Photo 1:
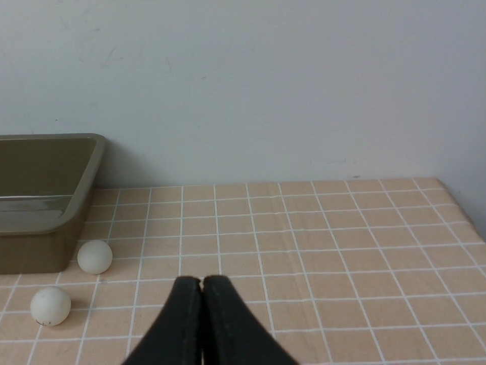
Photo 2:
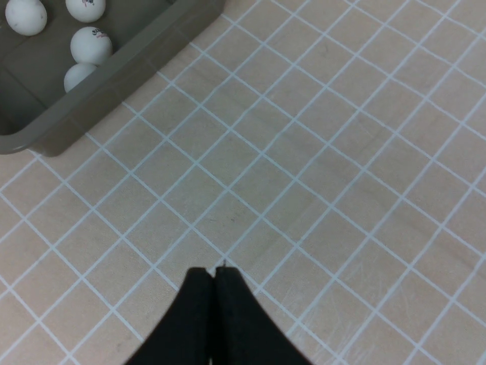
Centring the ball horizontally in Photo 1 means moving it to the right.
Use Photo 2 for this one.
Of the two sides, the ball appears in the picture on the left.
